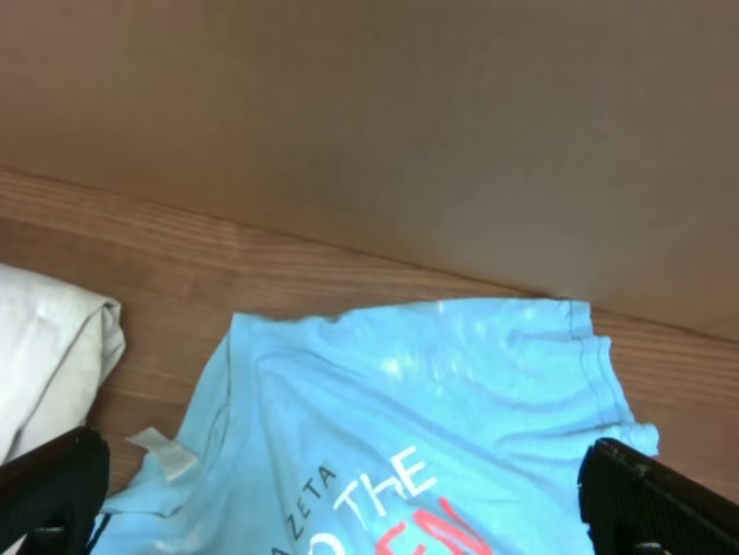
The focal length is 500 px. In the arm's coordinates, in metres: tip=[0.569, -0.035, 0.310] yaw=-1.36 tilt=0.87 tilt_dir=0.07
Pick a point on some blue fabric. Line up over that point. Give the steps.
Blue fabric: at (393, 424)
Where the gripper would land: (281, 480)
Gap right in the picture ~ 0.088 m
Gap up in the picture ~ 0.043 m
Picture right, in the arm's axes = (cos(yaw), sin(yaw)) = (cos(-1.36), sin(-1.36)) = (0.209, -0.978)
Picture up, in the arm's axes = (-sin(yaw), cos(yaw)) = (0.978, 0.209)
Move = gap right * picture right + gap up * picture up = 0.088 * (0.209, -0.978) + 0.043 * (0.978, 0.209) = (0.060, -0.077) m
Target = tip + move = (0.569, -0.035) + (0.060, -0.077) = (0.629, -0.112) m
Length of the move = sqrt(0.060**2 + (-0.077)**2) = 0.098 m
Lined up to begin with (within 0.02 m)? 0.098 >= 0.02, so no
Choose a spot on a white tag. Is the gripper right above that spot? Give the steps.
White tag: at (173, 457)
Where the gripper would land: (281, 480)
Gap right in the picture ~ -0.082 m
Gap up in the picture ~ 0.015 m
Picture right, in the arm's axes = (cos(yaw), sin(yaw)) = (cos(-1.36), sin(-1.36)) = (0.209, -0.978)
Picture up, in the arm's axes = (-sin(yaw), cos(yaw)) = (0.978, 0.209)
Move = gap right * picture right + gap up * picture up = -0.082 * (0.209, -0.978) + 0.015 * (0.978, 0.209) = (-0.002, 0.083) m
Target = tip + move = (0.569, -0.035) + (-0.002, 0.083) = (0.567, 0.048) m
Length of the move = sqrt((-0.002)**2 + 0.083**2) = 0.083 m
Lined up (within 0.02 m)? 0.083 >= 0.02, so no
